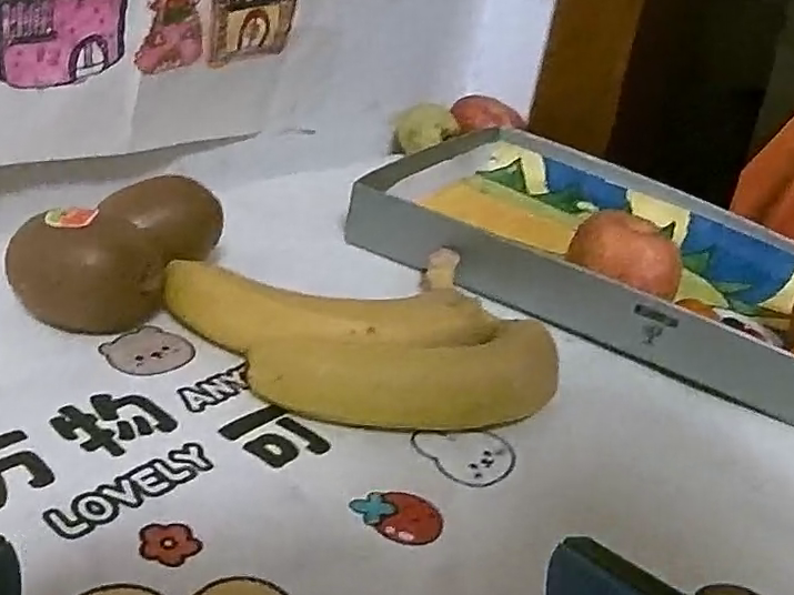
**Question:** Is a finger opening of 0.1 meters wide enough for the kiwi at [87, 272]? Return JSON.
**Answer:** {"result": true}

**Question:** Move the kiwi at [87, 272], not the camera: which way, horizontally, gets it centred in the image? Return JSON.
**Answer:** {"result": "right"}

